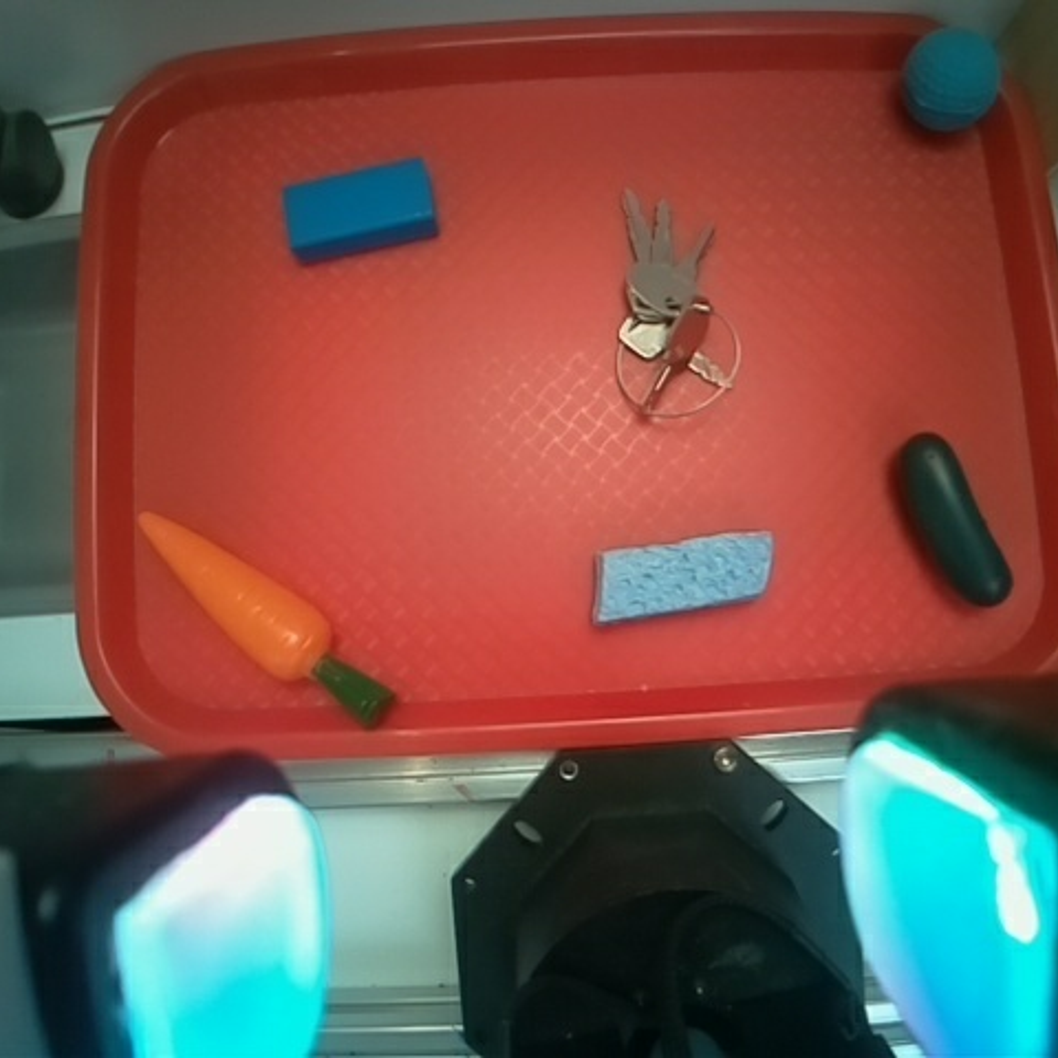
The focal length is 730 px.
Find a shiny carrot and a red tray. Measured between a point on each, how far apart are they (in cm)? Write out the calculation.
Shiny carrot: at (241, 598), depth: about 26.8 cm
Red tray: at (563, 715), depth: about 28.0 cm
Difference across the image: about 12.8 cm
Depth difference = 28.0 - 26.8 = 1.2 cm
Distance = sqrt(difference across the image^2 + depth difference^2) = sqrt(12.8^2 + 1.2^2) = 12.9 cm
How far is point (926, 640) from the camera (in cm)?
29.5
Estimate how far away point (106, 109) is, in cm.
31.2
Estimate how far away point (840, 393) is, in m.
0.302
